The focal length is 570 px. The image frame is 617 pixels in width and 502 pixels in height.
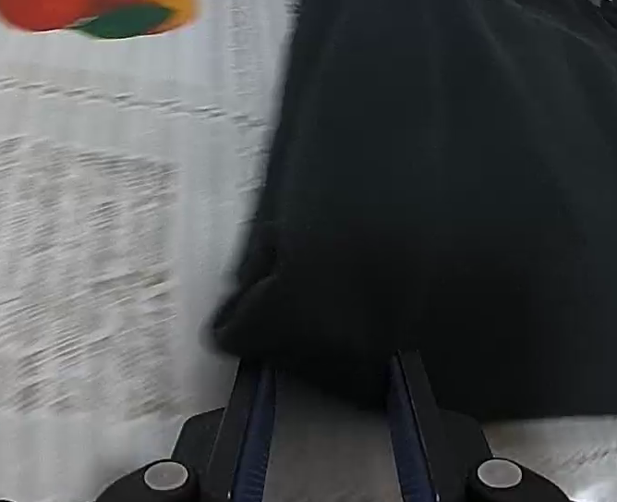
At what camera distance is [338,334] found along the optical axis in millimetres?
124

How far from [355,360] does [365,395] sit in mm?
12

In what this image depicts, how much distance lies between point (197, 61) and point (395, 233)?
0.097m

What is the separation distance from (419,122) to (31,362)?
12.6 centimetres

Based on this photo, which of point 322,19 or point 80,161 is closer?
point 80,161

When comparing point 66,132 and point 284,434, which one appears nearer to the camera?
point 284,434

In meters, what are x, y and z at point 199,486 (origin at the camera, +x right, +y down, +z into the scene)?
(-0.016, 0.035, 0.077)

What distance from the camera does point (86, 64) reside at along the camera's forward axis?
167mm

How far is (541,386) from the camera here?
15.0 centimetres

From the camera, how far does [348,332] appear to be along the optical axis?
125mm

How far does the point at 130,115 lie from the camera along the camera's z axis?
0.535ft

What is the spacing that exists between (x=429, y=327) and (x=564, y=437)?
0.069 metres

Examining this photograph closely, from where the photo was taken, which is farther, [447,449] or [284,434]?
[284,434]

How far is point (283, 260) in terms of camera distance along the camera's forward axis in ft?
0.410

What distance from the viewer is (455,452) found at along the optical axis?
84mm

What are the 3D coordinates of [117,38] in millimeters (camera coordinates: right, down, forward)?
(-66, -72, 178)

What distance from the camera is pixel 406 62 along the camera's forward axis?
0.176 metres

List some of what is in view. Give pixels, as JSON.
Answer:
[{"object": "small black garment", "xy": [533, 172]}]
